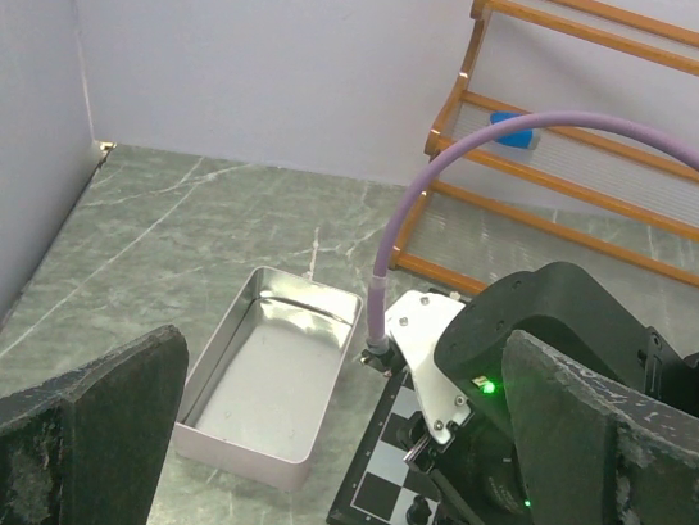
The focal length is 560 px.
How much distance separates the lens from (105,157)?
73.9cm

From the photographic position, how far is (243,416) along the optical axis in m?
0.491

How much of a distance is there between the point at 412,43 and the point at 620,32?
0.226m

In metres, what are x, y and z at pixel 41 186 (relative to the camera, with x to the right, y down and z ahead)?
(-0.338, -0.083, 0.616)

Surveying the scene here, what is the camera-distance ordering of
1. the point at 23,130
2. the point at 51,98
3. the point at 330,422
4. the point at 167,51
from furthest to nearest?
the point at 167,51
the point at 51,98
the point at 23,130
the point at 330,422

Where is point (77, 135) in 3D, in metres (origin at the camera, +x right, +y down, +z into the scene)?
(-0.335, -0.156, 0.693)

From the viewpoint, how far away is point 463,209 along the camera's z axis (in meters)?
0.767

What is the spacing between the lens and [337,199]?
744 millimetres

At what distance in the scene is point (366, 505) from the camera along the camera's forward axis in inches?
17.05

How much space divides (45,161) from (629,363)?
0.625 m

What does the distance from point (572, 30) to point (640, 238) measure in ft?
1.306

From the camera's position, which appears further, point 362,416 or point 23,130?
point 23,130

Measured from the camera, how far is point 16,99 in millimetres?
548

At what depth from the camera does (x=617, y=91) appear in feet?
2.104

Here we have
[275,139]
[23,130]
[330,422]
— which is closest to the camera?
[330,422]

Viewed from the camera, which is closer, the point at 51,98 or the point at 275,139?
the point at 51,98

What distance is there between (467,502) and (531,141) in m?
0.426

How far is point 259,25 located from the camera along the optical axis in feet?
2.139

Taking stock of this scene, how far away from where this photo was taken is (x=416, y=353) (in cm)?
29.6

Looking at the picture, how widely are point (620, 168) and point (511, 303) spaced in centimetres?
49.0

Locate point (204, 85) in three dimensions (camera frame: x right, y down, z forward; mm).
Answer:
(-181, -222, 704)

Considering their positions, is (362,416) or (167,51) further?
(167,51)

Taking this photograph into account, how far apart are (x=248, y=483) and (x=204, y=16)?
513mm
